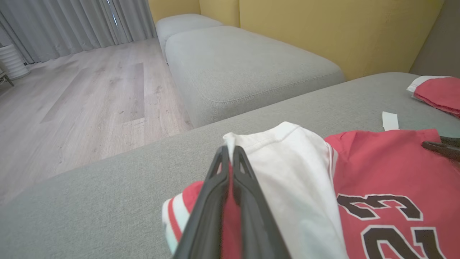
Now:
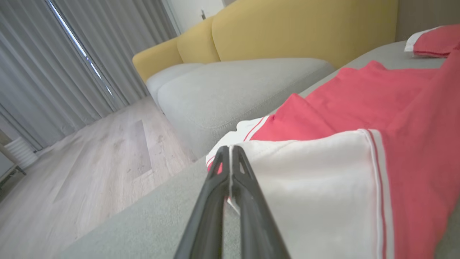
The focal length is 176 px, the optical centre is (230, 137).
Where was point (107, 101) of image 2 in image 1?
[110, 31]
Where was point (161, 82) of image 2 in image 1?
[173, 30]
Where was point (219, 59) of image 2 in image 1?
[239, 25]
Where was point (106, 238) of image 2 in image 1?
[103, 176]
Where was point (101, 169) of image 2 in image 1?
[93, 103]
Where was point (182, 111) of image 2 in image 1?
[188, 73]
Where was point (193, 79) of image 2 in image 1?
[208, 40]
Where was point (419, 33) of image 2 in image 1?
[427, 77]
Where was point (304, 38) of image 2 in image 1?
[329, 36]
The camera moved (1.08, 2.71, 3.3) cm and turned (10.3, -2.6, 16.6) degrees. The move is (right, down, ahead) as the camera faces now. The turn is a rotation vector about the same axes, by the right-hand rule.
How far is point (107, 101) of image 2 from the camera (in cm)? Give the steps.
Same point in image 1: (110, 31)
Lens distortion: small
Corrected for the turn = (110, 31) rotated by (-10.3, 2.6, -16.6) degrees = (110, 105)
Parallax in y = 105 - 101 = 4 px, too small to triangulate
Estimated depth ≈ 296.2 cm
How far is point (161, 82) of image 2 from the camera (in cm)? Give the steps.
Same point in image 1: (173, 30)
Lens distortion: small
Corrected for the turn = (173, 30) rotated by (-10.3, 2.6, -16.6) degrees = (164, 87)
Parallax in y = 87 - 82 = 5 px, too small to triangulate
Estimated depth ≈ 148.4 cm
